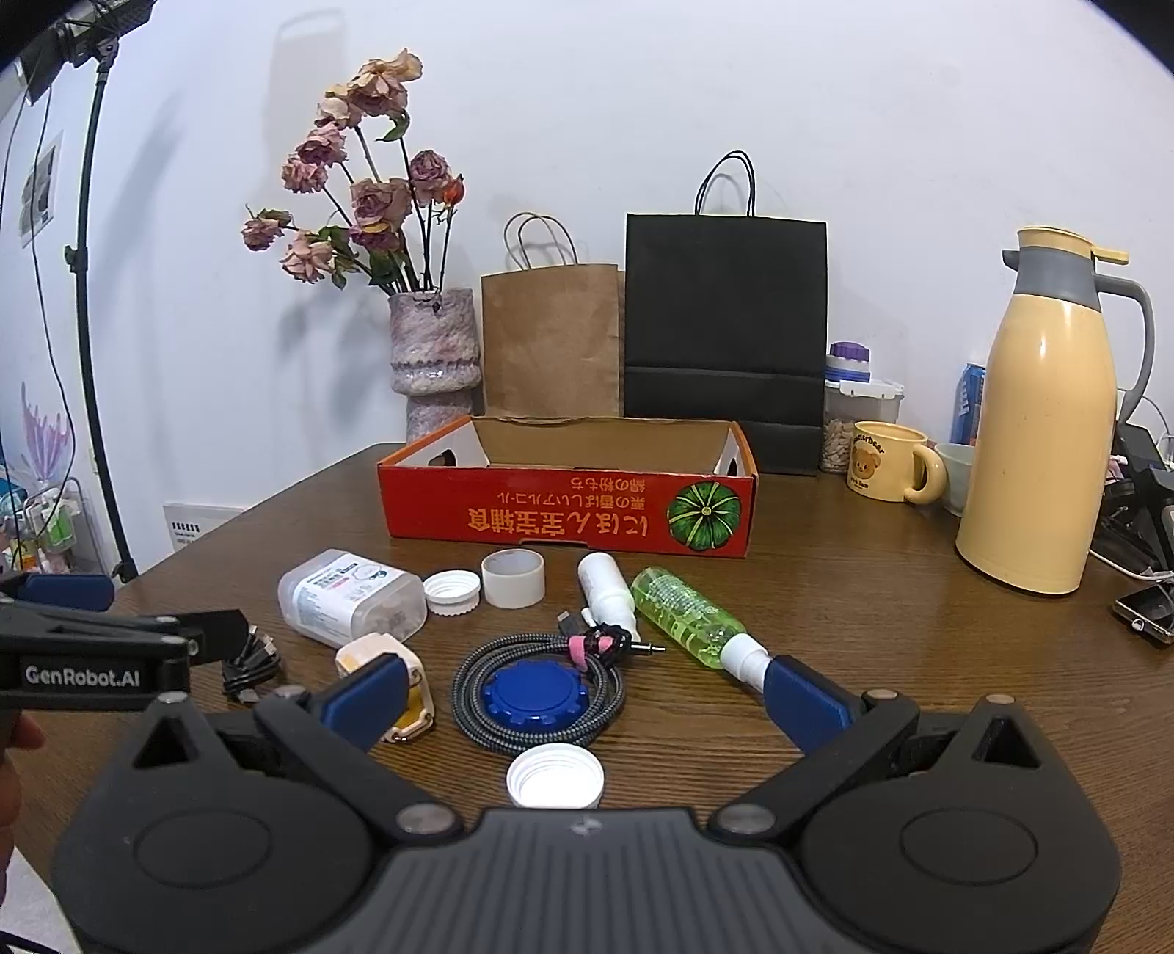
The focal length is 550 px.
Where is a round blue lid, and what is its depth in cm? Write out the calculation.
Pixel: (532, 693)
Endpoints: (483, 697), (588, 693)
Apparent span = sqrt((588 - 483)**2 + (697 - 693)**2) = 105 px
True span ~ 5.3 cm
Distance = focal length * true span / apparent span = 550 * 5.3 / 105 = 27.8 cm
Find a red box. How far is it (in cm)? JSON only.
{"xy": [637, 485], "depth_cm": 43.1}
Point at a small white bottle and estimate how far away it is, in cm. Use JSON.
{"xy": [340, 597], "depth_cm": 30.6}
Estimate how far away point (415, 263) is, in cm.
77.2
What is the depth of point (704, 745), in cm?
25.0
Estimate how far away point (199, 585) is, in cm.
40.2
